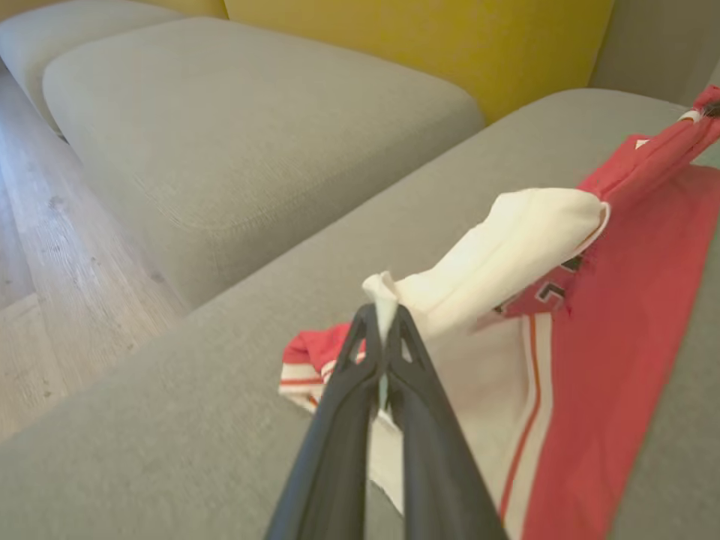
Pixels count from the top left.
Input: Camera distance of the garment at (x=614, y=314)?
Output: I'd estimate 231 millimetres.
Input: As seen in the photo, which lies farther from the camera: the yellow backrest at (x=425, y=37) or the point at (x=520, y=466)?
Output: Farther: the yellow backrest at (x=425, y=37)
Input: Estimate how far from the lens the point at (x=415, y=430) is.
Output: 68 millimetres from the camera.
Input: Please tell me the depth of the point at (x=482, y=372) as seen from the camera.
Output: Somewhere near 212 millimetres.
